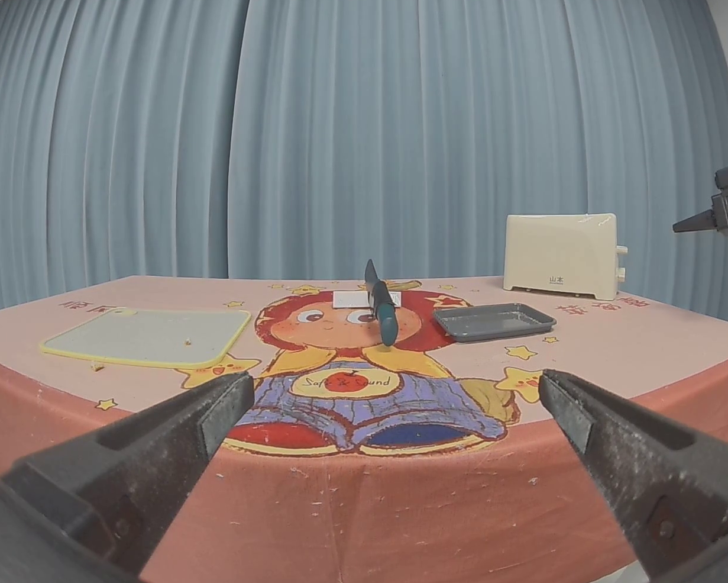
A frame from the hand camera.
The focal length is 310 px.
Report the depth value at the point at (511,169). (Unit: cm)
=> 117 cm
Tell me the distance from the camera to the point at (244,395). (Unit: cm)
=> 10 cm
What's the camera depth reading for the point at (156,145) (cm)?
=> 116 cm
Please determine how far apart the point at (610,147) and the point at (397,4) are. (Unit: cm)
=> 125 cm
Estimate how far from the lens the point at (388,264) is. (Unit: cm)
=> 126 cm
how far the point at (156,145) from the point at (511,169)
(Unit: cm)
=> 162 cm
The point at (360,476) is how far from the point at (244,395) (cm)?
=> 13 cm
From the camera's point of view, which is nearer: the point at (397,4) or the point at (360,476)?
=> the point at (360,476)
